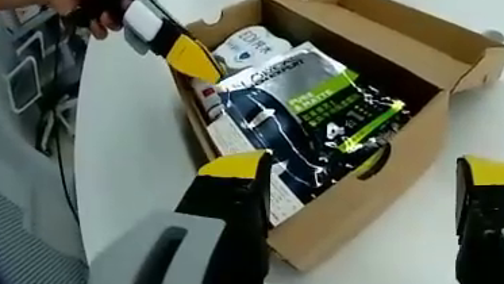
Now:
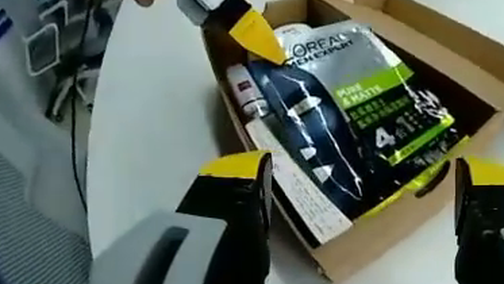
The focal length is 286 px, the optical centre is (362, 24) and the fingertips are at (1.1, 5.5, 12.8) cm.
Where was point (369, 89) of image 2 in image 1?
[320, 95]
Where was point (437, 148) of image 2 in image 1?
[388, 130]
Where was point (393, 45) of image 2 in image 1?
[345, 39]
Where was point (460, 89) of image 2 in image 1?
[405, 73]
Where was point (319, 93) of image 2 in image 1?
[273, 106]
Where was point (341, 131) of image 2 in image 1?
[294, 131]
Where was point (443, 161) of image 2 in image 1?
[391, 141]
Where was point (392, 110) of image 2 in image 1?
[342, 107]
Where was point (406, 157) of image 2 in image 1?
[356, 143]
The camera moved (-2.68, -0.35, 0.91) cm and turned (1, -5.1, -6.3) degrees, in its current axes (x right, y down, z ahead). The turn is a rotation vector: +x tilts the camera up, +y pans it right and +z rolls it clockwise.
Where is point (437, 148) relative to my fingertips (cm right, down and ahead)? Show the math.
Match in image 1: (388, 130)
Lens distortion: too large to triangulate
Estimated depth ≈ 18.6 cm
Right of the camera ≈ 5.3 cm
Down from the camera ≈ 8.9 cm
From the fingertips = (right, down, depth) − fingertips = (5.3, 8.9, 18.6) − (1.1, 5.5, 12.8) = (4.2, 3.4, 5.8) cm
Between the fingers? no
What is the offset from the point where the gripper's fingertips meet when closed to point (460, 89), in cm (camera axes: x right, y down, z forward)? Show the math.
Match in image 1: (405, 73)
Lens distortion: too large to triangulate
Estimated depth ≈ 20.9 cm
Right of the camera ≈ 7.5 cm
Down from the camera ≈ 5.1 cm
From the fingertips = (right, down, depth) − fingertips = (7.5, 5.1, 20.9) − (1.1, 5.5, 12.8) = (6.4, -0.4, 8.1) cm
Between the fingers? no
